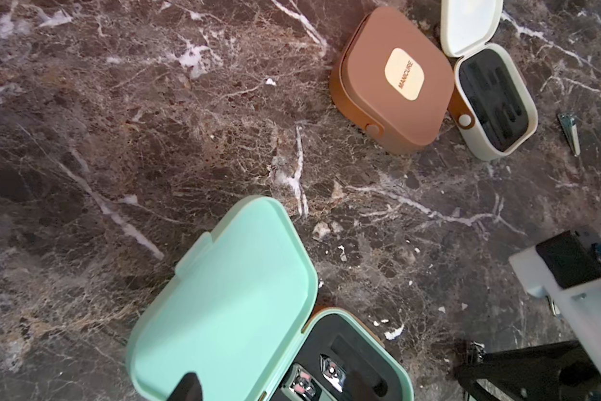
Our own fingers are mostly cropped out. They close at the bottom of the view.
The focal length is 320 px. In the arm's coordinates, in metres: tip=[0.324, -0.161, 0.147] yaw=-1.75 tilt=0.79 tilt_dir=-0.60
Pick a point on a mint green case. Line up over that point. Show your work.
Mint green case: pixel (224, 327)
Spot straight below the gripper: (209, 346)
Gap right in the image ≈ 0.009 m
Gap up in the image ≈ 0.008 m
Image right, in the arm's axes = (cos(yaw), sin(yaw)) = (cos(-1.75), sin(-1.75)) = (-0.178, -0.984)
Image up, in the arm's axes = (-sin(yaw), cos(yaw)) = (0.984, -0.178)
Move = gap right × image right + gap up × image up = 0.009 × (-0.178, -0.984) + 0.008 × (0.984, -0.178) = (0.006, -0.010) m
Goal = tip + move = (0.324, -0.161) + (0.006, -0.010) = (0.330, -0.171) m
Distance to move = √(0.006² + (-0.010)²) = 0.012 m
Lined up already (within 0.02 m)? 0.012 < 0.02, so yes
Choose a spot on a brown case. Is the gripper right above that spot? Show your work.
Brown case: pixel (390, 90)
Spot straight below the gripper: (209, 346)
Gap right in the image ≈ 0.154 m
Gap up in the image ≈ 0.182 m
Image right, in the arm's axes = (cos(yaw), sin(yaw)) = (cos(-1.75), sin(-1.75)) = (-0.178, -0.984)
Image up, in the arm's axes = (-sin(yaw), cos(yaw)) = (0.984, -0.178)
Move = gap right × image right + gap up × image up = 0.154 × (-0.178, -0.984) + 0.182 × (0.984, -0.178) = (0.152, -0.184) m
Goal = tip + move = (0.324, -0.161) + (0.152, -0.184) = (0.476, -0.345) m
Distance to move = √(0.152² + (-0.184)²) = 0.239 m
Lined up (within 0.02 m)? 0.239 ≥ 0.02, so no
